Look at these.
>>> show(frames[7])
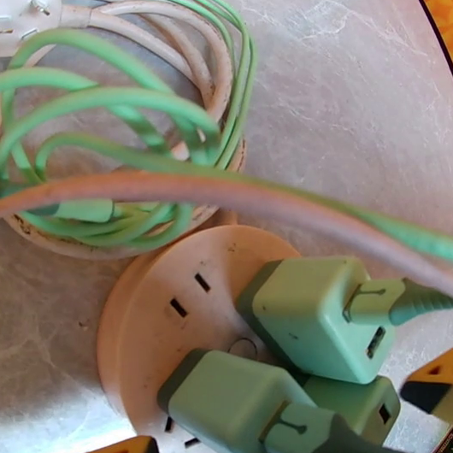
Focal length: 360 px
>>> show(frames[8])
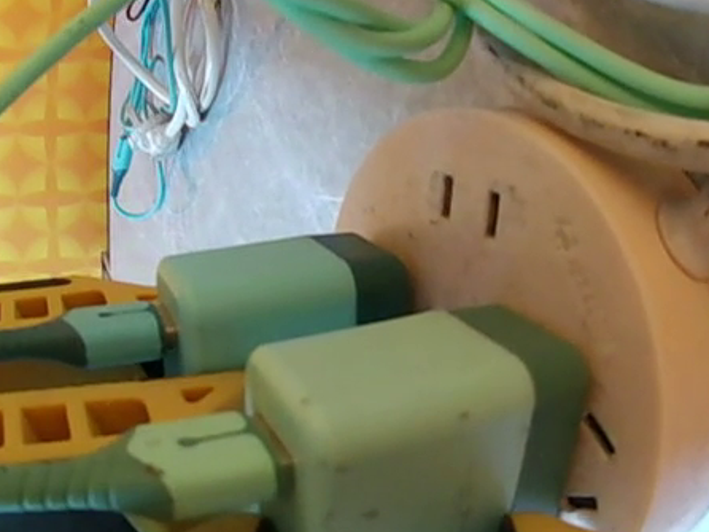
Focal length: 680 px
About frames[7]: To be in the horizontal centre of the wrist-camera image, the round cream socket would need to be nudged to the right.
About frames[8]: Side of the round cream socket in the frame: right.
